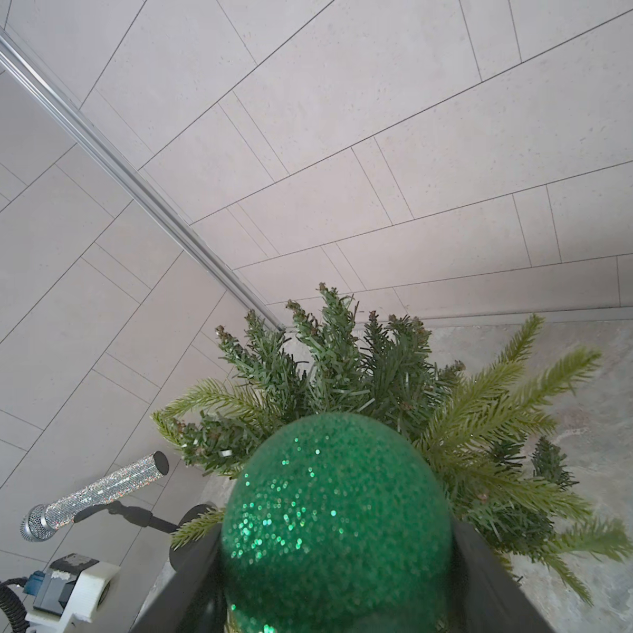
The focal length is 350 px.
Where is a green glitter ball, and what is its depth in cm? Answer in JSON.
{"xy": [338, 533], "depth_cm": 7.0}
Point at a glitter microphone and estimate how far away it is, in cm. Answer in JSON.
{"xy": [46, 517], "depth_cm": 54.8}
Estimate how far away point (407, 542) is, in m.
0.07
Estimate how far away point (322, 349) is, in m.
0.19
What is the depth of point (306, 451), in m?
0.08
